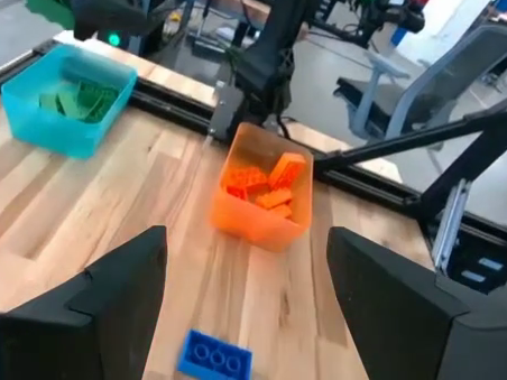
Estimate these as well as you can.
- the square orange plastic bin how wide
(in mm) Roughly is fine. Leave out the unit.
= 141
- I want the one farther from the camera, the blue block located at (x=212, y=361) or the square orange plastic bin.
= square orange plastic bin
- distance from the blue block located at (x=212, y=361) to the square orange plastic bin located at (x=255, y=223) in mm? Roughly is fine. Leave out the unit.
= 177
